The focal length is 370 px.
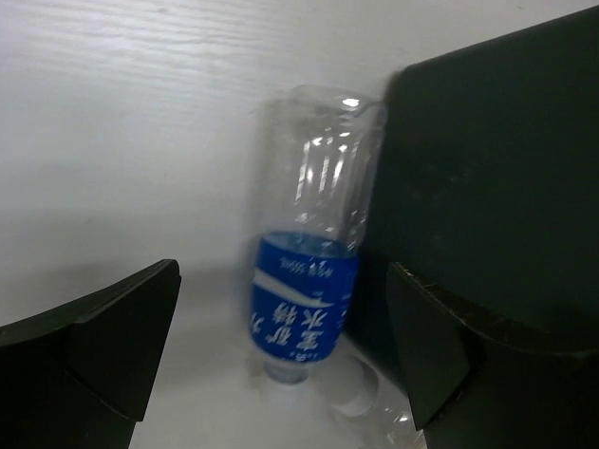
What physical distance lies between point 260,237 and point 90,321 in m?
0.16

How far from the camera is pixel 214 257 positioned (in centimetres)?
24.8

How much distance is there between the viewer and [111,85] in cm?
19.9

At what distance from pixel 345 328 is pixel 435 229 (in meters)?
0.10

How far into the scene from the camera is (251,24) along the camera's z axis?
22.7 centimetres

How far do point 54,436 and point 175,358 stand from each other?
0.18m

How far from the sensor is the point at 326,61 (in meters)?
0.26

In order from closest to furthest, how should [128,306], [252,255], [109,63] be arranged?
1. [128,306]
2. [109,63]
3. [252,255]

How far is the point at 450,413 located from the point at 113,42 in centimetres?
22.3

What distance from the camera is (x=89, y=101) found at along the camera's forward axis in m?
0.20

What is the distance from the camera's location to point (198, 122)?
0.23m

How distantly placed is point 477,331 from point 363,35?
24.5cm

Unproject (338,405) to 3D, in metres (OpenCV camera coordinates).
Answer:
(0.029, 0.135, 0.276)

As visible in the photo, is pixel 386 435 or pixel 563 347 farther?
pixel 386 435

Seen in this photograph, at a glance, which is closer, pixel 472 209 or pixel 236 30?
pixel 472 209

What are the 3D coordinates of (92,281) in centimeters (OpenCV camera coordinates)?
(-12.2, 3.4, 21.5)

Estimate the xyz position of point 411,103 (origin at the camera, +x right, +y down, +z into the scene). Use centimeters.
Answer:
(7.8, -8.4, 26.1)

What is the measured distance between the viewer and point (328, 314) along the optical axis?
226 millimetres

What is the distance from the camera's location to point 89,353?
0.280ft

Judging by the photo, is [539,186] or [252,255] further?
[252,255]

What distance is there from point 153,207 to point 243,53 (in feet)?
0.36

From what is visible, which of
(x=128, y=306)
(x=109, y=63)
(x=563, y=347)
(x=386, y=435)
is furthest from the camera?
(x=386, y=435)

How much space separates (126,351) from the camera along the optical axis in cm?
10.4
